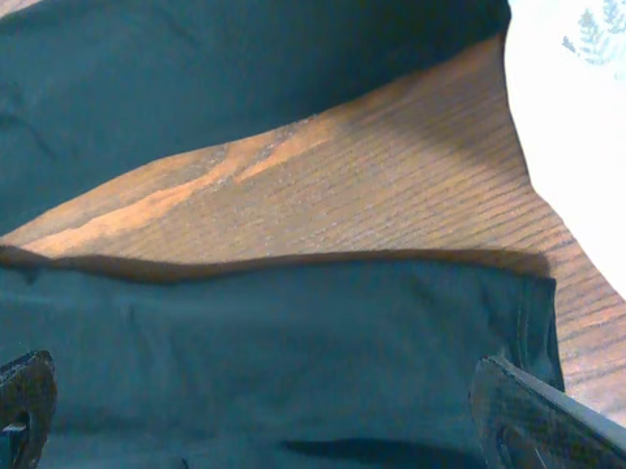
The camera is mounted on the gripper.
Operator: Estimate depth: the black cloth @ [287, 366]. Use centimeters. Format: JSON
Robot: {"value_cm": 22.9}
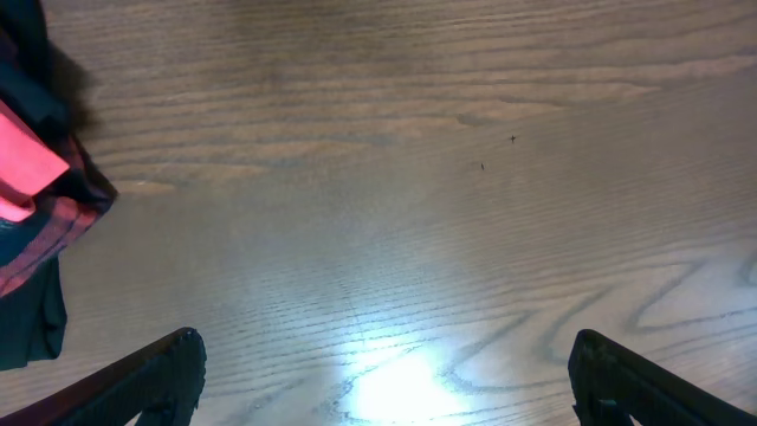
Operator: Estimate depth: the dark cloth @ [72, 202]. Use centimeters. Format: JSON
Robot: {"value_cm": 25.1}
